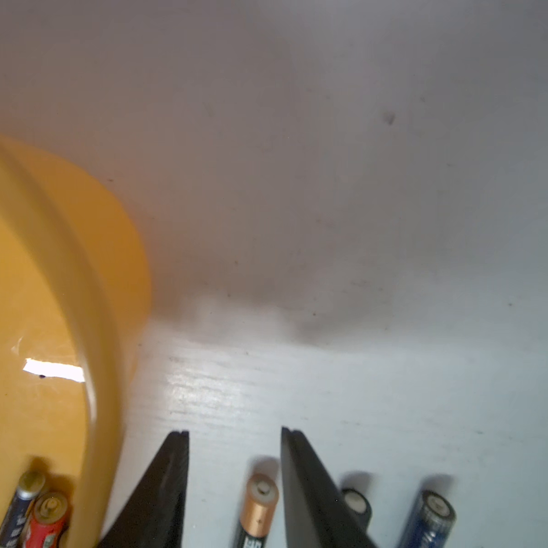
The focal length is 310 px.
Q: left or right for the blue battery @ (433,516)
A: right
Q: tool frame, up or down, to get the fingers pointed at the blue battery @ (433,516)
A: down
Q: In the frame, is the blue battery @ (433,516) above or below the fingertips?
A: below
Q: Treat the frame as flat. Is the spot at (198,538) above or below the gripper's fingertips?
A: below
